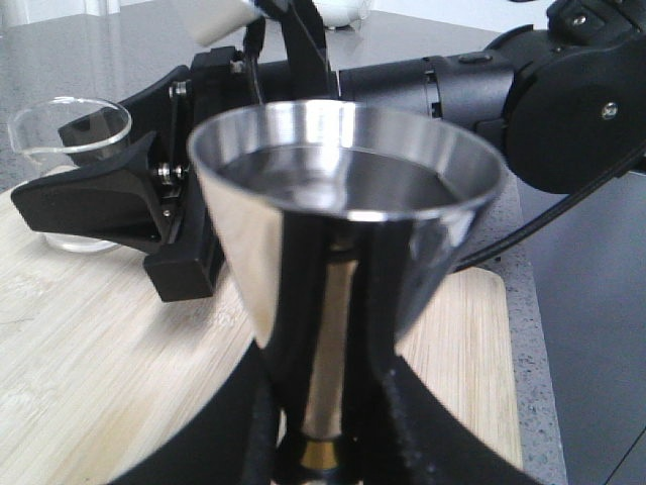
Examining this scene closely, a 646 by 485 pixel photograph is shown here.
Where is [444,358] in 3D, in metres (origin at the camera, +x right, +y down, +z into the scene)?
(0.052, 0.058, 0.213)

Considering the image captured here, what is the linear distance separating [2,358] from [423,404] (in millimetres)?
175

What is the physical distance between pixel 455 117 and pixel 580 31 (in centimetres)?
5.6

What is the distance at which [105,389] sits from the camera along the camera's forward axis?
0.18 m

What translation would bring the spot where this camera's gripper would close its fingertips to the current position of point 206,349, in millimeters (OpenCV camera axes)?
(-47, 18, 86)

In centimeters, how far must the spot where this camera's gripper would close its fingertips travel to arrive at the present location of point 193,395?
8.7

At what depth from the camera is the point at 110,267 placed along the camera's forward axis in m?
0.24

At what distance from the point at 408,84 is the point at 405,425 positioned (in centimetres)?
15.6

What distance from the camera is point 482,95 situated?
196mm

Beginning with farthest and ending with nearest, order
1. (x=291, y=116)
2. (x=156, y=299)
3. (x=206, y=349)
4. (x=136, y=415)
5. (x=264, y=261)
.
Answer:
(x=156, y=299) > (x=206, y=349) > (x=136, y=415) > (x=291, y=116) > (x=264, y=261)

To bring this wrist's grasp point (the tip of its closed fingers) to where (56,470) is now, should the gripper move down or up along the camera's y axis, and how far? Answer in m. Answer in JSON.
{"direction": "down", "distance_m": 0.043}

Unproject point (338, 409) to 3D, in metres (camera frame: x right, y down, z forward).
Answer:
(0.002, 0.030, 0.081)

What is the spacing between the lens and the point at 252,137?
0.10 m

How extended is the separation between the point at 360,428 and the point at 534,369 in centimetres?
19.0

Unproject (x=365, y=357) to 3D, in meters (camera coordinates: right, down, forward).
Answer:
(0.007, 0.021, 0.077)

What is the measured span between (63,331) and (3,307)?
0.099ft

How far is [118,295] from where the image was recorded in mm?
223

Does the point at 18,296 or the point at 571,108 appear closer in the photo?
the point at 571,108

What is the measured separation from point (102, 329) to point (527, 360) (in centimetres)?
19.5

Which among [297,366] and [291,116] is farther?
[291,116]

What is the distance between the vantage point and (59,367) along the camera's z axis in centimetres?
18.6

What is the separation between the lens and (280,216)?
0.06m

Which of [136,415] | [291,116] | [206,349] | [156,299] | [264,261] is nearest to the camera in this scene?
[264,261]

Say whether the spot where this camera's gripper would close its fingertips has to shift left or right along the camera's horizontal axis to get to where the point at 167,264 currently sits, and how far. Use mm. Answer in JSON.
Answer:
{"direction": "left", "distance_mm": 52}

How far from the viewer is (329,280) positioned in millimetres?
65

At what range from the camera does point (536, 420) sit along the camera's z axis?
0.698 ft

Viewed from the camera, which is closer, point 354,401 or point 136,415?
point 354,401
